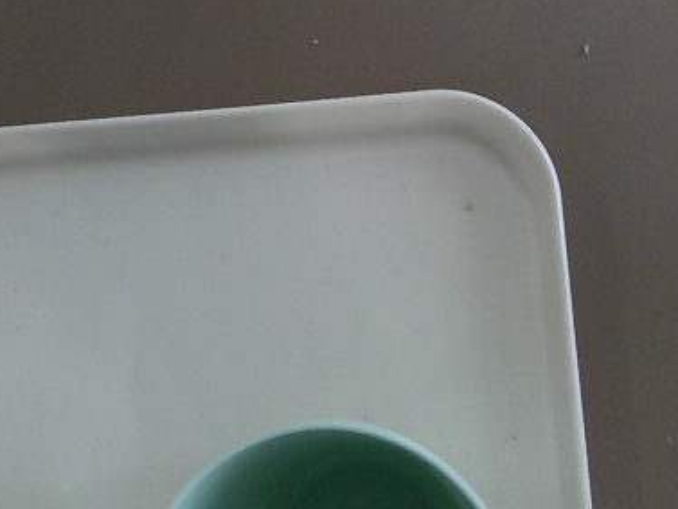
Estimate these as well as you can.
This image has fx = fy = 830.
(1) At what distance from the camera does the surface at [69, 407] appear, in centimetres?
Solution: Around 26.3 cm.
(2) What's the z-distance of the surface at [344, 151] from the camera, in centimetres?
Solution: Around 25.7 cm.
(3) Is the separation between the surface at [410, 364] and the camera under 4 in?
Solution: No.
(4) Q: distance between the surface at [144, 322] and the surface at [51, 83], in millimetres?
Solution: Around 85 mm.
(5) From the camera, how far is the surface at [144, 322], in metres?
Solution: Around 0.261 m.
